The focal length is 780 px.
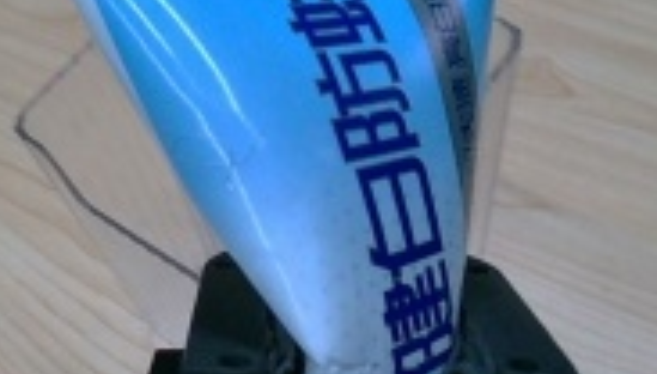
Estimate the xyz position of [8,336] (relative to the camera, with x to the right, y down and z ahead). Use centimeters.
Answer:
(-12.7, 5.9, 29.7)

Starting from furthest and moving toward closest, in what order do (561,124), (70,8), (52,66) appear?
(70,8), (52,66), (561,124)

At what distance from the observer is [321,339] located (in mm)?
78

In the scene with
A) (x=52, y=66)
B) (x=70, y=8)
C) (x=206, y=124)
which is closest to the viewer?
(x=206, y=124)

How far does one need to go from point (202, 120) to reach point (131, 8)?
0.51 inches

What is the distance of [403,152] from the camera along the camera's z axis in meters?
0.081

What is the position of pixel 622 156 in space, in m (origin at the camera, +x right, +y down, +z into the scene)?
(0.116, -0.011, 0.320)

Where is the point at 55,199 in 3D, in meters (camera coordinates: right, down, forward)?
(-0.122, 0.006, 0.343)

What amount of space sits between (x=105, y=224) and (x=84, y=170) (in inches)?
1.03

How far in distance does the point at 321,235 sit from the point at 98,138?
175mm

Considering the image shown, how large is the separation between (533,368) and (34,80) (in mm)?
376

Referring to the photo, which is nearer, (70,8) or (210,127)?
(210,127)

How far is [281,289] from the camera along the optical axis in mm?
78

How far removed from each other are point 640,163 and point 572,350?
0.091 meters

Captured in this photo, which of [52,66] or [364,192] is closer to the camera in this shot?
[364,192]

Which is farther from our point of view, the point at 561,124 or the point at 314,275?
the point at 561,124

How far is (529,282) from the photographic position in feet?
0.936

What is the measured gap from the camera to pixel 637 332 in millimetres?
266

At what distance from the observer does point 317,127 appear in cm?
7.9

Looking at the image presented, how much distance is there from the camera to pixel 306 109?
79 mm

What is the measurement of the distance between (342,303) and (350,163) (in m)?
0.014

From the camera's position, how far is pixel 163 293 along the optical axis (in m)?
0.232

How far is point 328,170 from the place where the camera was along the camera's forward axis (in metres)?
0.079
